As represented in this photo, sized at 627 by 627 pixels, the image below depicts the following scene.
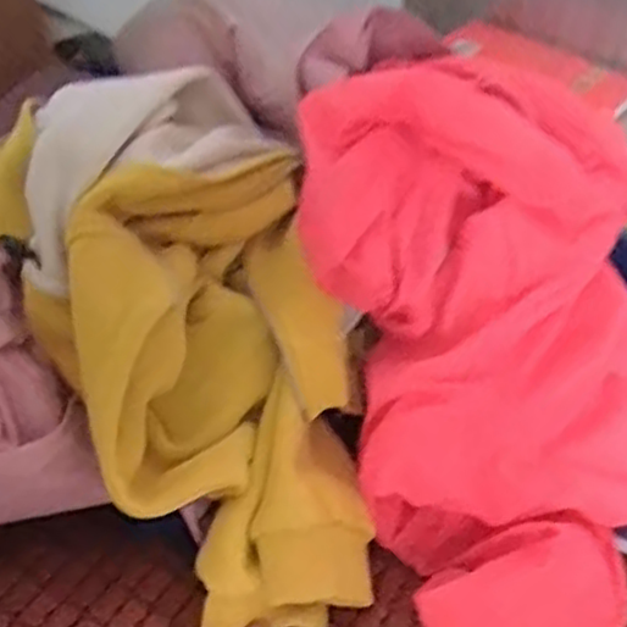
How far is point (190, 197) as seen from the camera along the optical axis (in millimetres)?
598

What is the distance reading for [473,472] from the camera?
543 millimetres

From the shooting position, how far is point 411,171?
1.926 feet

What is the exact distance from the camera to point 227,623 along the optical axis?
0.542m

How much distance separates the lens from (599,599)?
0.530m

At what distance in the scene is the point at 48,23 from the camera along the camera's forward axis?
3.734ft

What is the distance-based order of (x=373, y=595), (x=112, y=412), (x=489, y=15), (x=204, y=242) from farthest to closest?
1. (x=489, y=15)
2. (x=204, y=242)
3. (x=373, y=595)
4. (x=112, y=412)

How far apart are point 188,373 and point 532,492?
0.243m

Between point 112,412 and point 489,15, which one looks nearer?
point 112,412

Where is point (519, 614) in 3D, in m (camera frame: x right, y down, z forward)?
(0.123, 0.180, 0.494)

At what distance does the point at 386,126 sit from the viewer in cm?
57.6

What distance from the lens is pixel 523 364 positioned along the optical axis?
0.571 meters

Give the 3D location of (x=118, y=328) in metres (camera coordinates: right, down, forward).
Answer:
(-0.120, 0.009, 0.513)

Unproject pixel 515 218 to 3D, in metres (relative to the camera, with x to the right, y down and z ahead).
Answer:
(0.138, -0.064, 0.575)

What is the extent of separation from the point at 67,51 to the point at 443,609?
2.898ft

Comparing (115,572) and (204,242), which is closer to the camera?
(115,572)

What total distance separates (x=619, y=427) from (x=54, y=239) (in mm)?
388

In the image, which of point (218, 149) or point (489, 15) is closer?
point (218, 149)

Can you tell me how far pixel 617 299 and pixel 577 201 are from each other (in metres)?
0.073

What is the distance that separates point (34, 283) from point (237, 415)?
0.160 metres

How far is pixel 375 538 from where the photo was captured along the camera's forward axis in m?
0.589

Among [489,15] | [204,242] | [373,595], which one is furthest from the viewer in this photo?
[489,15]

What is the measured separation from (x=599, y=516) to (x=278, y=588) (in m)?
0.213
